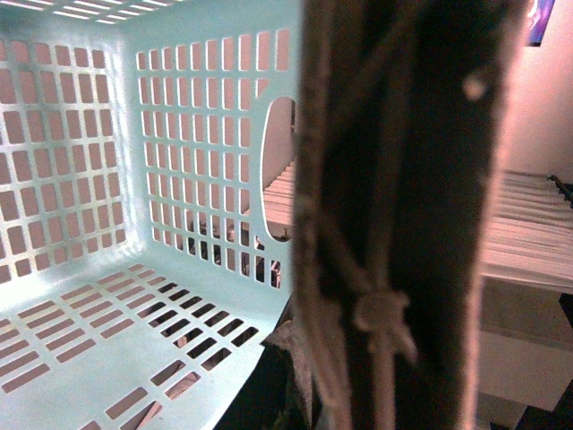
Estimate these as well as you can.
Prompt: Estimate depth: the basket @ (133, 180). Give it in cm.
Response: 32.8cm

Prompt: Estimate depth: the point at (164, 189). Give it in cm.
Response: 32.3cm

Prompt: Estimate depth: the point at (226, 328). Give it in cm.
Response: 26.4cm

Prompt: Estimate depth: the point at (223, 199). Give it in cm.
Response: 29.0cm

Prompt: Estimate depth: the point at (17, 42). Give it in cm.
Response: 23.4cm

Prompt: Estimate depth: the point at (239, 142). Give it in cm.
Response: 26.6cm

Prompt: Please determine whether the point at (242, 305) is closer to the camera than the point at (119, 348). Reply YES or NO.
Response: NO

